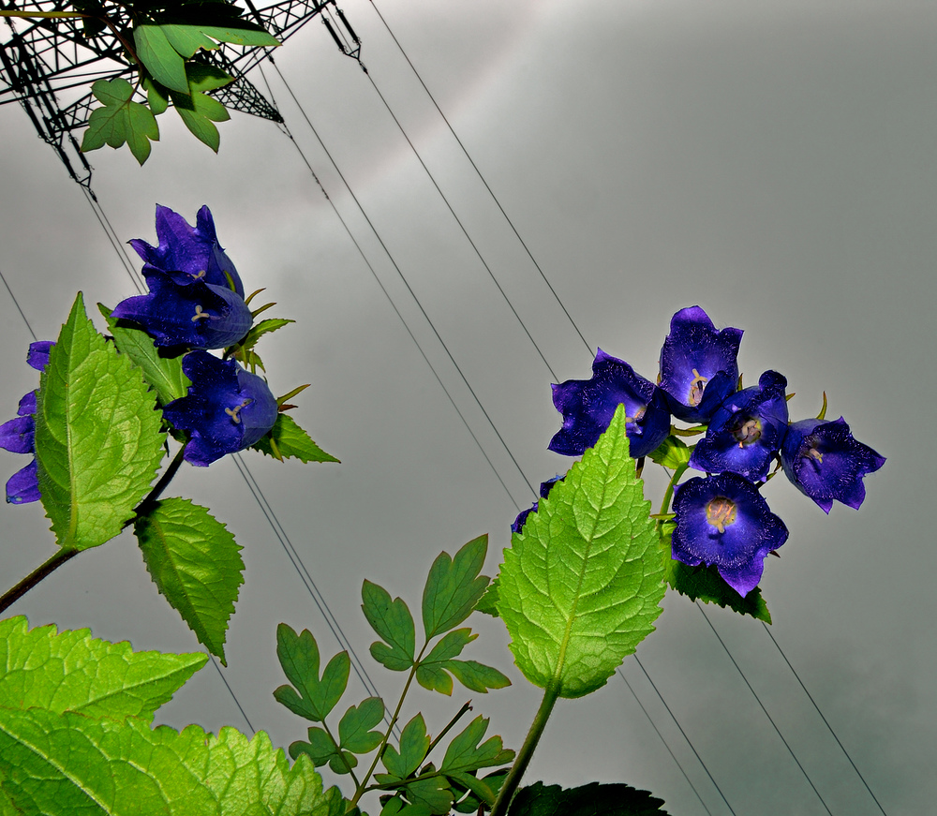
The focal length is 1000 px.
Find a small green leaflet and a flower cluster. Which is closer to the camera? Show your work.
Small green leaflet: at (585, 571), depth ≈ 22.7 cm
Flower cluster: at (723, 450), depth ≈ 30.8 cm
Depths: 22.7 < 30.8
Closer: small green leaflet
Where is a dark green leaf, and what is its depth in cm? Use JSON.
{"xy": [94, 435], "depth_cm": 27.5}
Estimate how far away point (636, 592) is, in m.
0.23
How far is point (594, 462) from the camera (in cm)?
22.1
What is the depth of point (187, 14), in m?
0.41
